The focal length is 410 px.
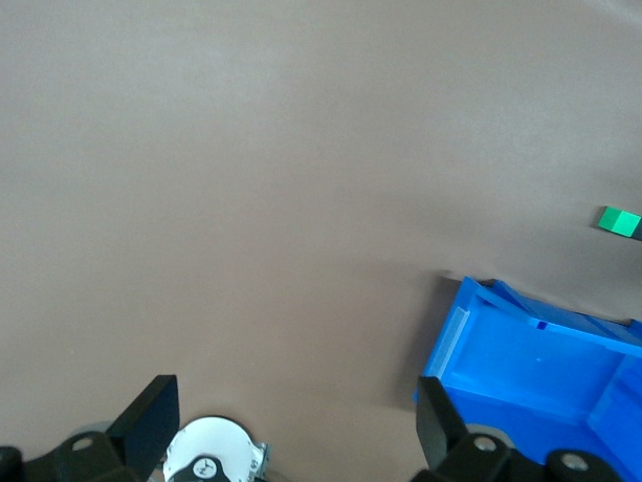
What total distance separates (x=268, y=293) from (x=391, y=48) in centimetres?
41.9

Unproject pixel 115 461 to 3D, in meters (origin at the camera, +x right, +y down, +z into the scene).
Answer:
(-0.049, 0.052, 0.094)

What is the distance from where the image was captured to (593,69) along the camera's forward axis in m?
0.592

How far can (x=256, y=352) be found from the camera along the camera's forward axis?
703mm

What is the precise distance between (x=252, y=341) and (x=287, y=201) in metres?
0.250

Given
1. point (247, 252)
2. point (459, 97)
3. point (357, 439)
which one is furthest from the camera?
point (357, 439)

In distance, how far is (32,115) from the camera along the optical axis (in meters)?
0.608

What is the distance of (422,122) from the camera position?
60.7 centimetres

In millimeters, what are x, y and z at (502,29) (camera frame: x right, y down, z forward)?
(258, -300, 577)

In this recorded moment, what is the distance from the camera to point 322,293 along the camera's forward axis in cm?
67.6

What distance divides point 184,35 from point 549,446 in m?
0.840

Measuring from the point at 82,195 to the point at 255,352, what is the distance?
1.239 feet

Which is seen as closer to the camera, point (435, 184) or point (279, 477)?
point (435, 184)

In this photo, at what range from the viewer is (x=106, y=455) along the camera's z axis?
9.9 cm

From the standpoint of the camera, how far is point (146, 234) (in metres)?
0.652

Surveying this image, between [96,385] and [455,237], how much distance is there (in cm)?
67.6

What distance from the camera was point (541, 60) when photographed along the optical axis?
58.8 cm

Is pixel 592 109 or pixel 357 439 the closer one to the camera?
pixel 592 109

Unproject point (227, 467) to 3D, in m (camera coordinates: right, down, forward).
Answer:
(-0.166, 0.403, 0.710)

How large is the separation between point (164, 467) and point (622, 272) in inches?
33.52

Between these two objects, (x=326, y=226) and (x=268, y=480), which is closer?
(x=326, y=226)

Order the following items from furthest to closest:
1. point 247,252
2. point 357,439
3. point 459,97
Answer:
point 357,439 > point 247,252 > point 459,97

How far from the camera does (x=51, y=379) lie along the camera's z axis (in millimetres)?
717
